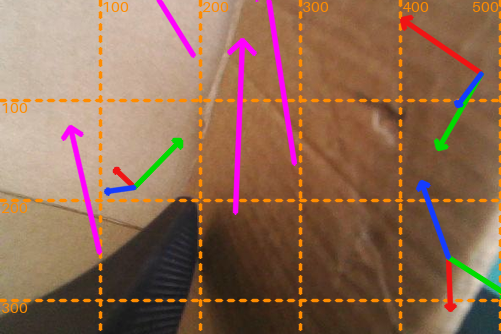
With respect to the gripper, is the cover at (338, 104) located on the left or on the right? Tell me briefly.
Right, I think.

